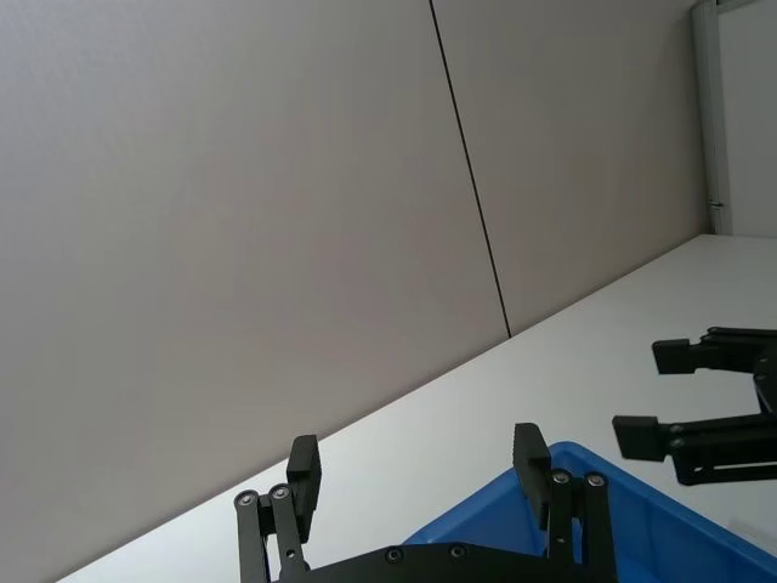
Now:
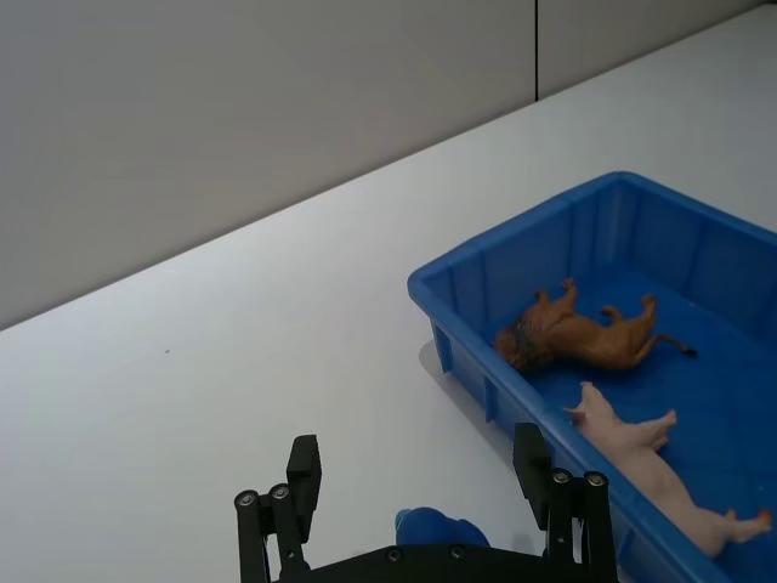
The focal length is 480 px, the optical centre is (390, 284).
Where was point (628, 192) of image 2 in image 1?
[574, 465]
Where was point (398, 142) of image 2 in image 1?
[380, 392]
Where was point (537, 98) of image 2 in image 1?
[510, 335]
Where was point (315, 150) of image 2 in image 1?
[299, 410]
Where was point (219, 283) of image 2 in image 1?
[193, 566]
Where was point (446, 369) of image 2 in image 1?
out of view
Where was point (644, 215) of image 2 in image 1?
hidden
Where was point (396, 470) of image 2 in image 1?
out of view
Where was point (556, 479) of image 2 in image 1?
on the gripper
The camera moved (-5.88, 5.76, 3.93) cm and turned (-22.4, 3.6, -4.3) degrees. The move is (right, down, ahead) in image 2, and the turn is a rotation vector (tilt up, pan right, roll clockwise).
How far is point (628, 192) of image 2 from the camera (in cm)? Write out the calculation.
Match in image 1: (574, 465)
Lens distortion: small
With the camera's turn undone = (574, 465) rotated by (22.4, -3.6, 4.3) degrees = (523, 279)
Parallax in x = 523 − 628 = -105 px
Pixels from centre = 523 − 390 = 133 px
Depth = (focal length × move right − pixels from centre × move ahead) ÷ parallax = (480 × (-5.88) − 133 × 3.93) ÷ (-105) = (-2822.4 − 522.69) ÷ (-105) = -3345.09 ÷ (-105) = 31.9 cm
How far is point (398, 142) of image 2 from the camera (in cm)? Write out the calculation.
Match in image 1: (380, 392)
Lens distortion: small
With the camera's turn undone = (380, 392) rotated by (22.4, -3.6, 4.3) degrees = (349, 200)
Parallax in y = 200 − 142 = 58 px
Pixels from centre = 200 − 284 = -84 px
Depth = (focal length × move down − pixels from centre × move ahead) ÷ parallax = (480 × 5.76 − (-84) × 3.93) ÷ 58 = (2764.8 − (-330.12)) ÷ 58 = 3094.92 ÷ 58 = 53.4 cm
